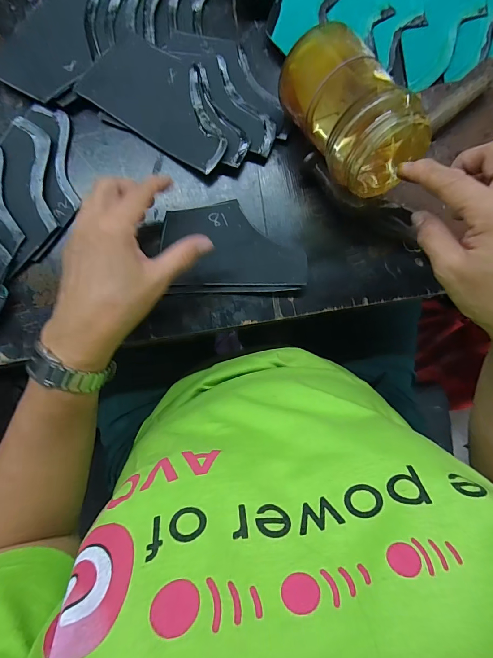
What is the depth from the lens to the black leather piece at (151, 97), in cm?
32.4
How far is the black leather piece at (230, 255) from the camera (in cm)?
33.1
